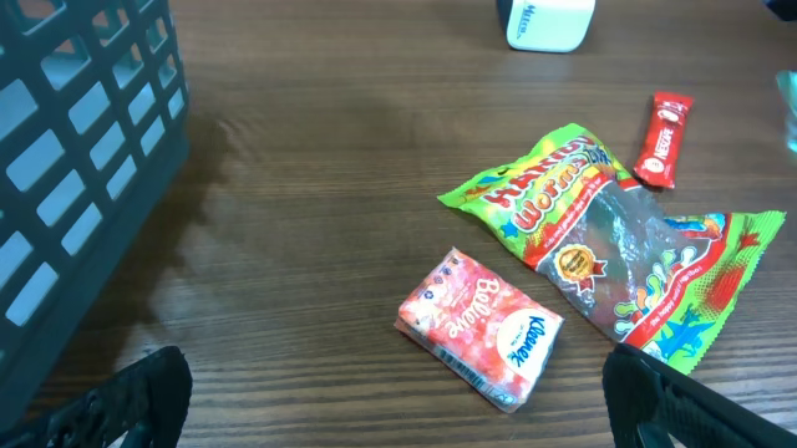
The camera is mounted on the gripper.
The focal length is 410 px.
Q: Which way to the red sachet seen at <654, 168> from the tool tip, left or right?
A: Right
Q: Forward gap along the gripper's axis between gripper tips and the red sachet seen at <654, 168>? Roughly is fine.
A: 238 millimetres
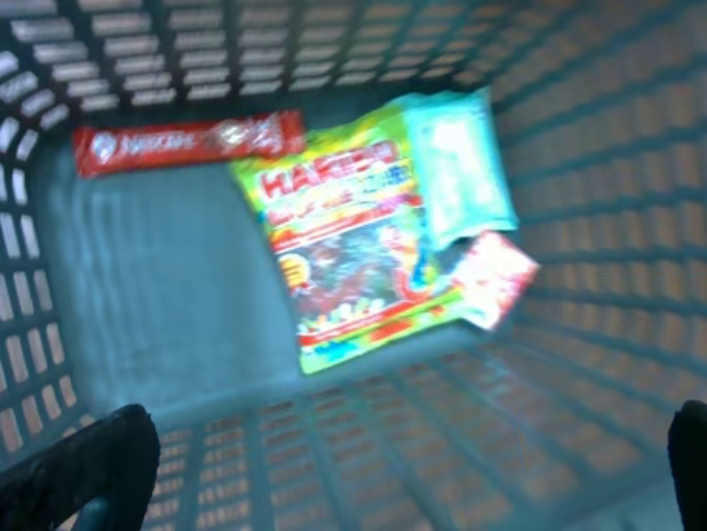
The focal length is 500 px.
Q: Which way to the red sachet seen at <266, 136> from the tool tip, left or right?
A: Left
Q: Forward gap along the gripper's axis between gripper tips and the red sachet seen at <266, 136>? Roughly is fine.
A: 300 millimetres
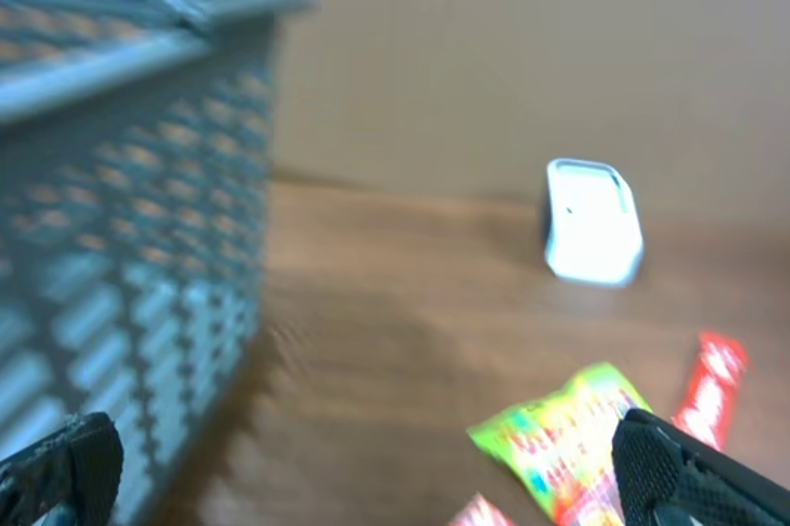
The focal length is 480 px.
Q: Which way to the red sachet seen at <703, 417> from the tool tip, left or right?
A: Right
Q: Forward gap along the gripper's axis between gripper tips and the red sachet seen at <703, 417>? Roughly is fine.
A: 229 millimetres
